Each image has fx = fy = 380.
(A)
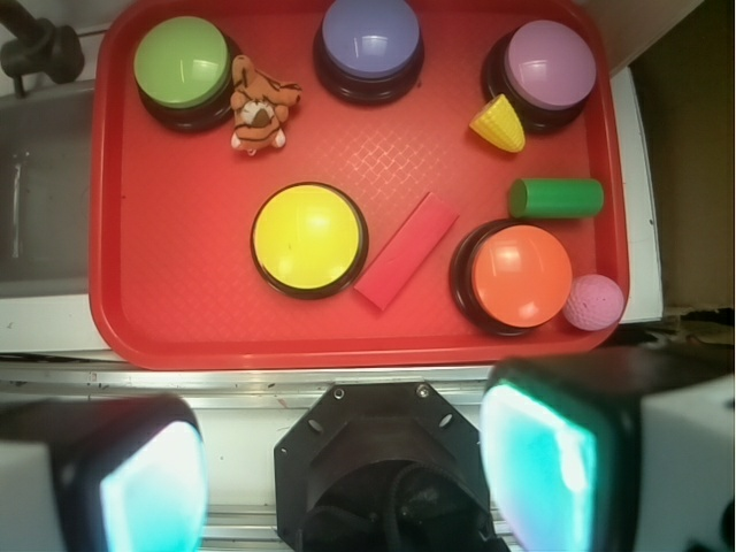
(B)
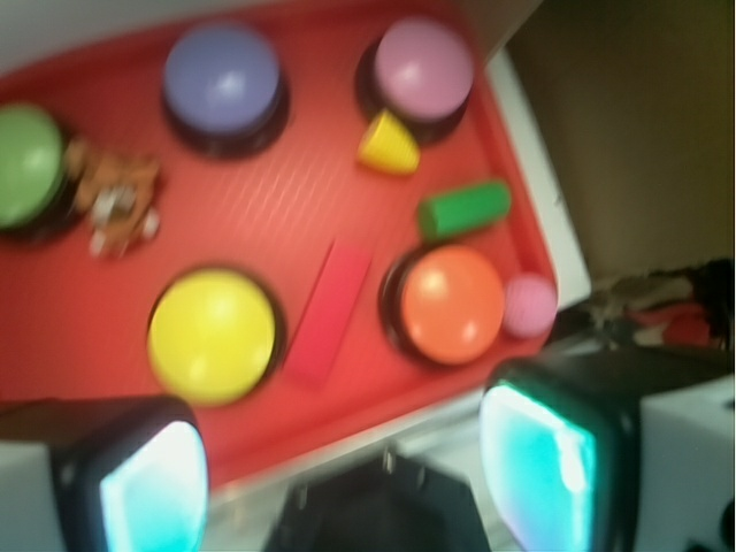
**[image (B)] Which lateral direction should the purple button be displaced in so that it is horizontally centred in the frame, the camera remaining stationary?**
right

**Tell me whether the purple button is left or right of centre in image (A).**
right

